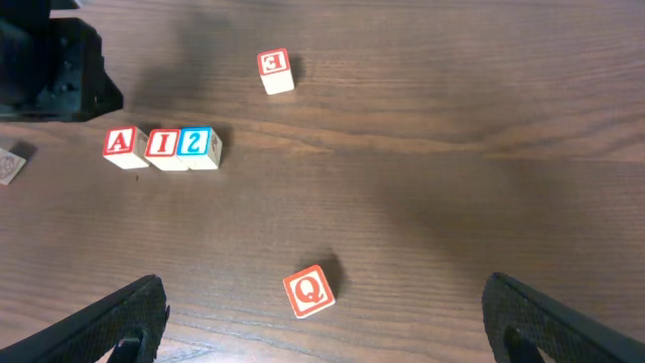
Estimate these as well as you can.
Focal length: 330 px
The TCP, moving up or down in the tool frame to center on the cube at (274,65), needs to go 1.6 inches up.
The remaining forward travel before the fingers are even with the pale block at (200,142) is 8.4 inches.
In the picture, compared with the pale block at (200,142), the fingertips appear lower.
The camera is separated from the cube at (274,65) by 12.8 inches.
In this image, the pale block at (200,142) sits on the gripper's left.
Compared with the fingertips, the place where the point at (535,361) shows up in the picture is lower.
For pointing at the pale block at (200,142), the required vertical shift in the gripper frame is down.
